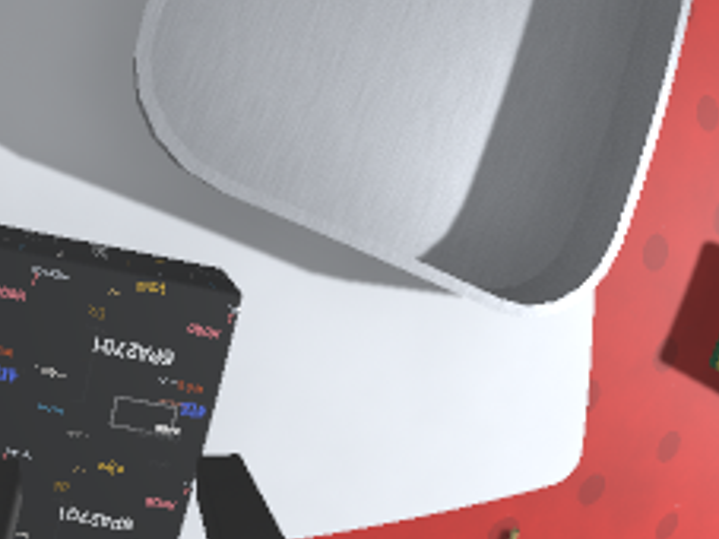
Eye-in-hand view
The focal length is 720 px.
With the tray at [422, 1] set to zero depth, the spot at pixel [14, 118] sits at -1.7 in.
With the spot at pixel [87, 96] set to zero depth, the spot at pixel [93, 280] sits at -1.4 in.
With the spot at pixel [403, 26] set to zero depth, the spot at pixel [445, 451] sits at 1.8 in.
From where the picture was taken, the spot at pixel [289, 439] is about 12.2 in away.
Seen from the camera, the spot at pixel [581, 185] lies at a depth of 13.1 in.
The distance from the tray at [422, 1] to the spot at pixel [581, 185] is 4.4 in.
